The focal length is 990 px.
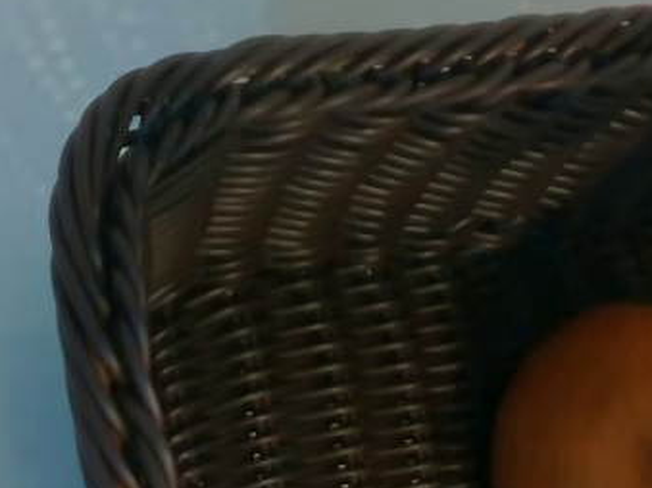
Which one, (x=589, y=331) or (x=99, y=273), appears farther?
(x=589, y=331)

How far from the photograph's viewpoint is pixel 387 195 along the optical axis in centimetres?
20.3

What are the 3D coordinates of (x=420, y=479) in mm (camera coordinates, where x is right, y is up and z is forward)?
(21, -53, 224)

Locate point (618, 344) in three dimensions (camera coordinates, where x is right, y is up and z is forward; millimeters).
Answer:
(63, -22, 219)

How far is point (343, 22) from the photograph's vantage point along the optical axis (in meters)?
0.235

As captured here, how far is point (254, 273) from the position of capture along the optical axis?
21.2cm

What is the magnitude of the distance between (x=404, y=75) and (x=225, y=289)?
67mm

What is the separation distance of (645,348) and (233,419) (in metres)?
0.089

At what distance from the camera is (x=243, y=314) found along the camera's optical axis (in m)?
0.211

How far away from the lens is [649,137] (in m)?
0.217

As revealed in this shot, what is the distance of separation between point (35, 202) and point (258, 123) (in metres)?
0.063

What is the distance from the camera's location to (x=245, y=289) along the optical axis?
0.212 m

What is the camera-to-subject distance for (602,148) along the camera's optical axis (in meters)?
0.215

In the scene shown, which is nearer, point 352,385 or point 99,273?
point 99,273

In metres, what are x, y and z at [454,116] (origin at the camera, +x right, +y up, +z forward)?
(0.023, 0.022, 0.177)

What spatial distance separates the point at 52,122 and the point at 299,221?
0.180 ft

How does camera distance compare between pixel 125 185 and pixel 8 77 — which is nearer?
pixel 125 185

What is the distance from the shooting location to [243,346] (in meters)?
0.211

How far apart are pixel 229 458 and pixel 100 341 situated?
0.237 ft

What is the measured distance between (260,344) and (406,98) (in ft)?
0.226

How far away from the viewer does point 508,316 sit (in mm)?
236
